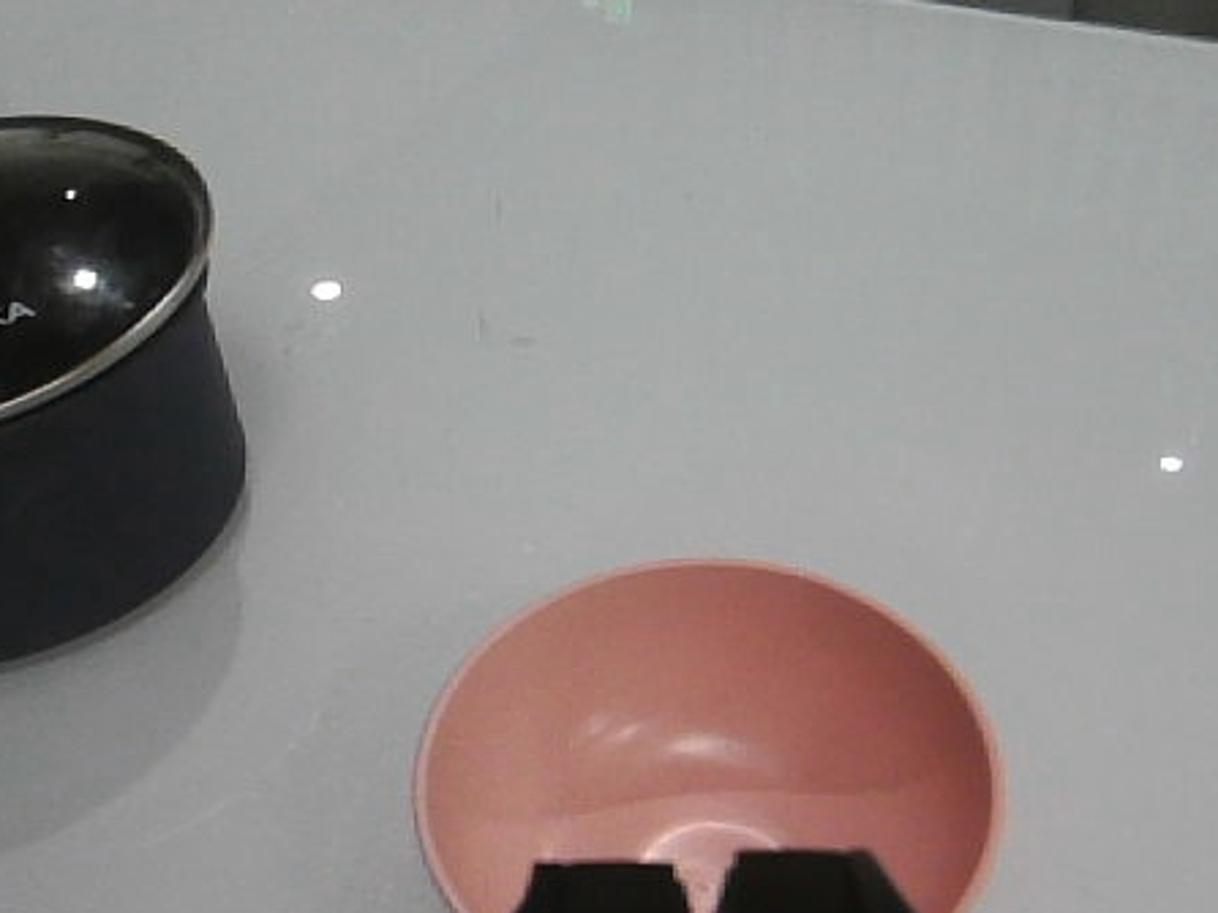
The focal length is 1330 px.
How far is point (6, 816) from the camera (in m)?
0.39
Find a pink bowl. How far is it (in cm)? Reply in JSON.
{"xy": [685, 712], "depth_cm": 39.6}
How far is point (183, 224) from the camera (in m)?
0.43
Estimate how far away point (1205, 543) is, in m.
0.46
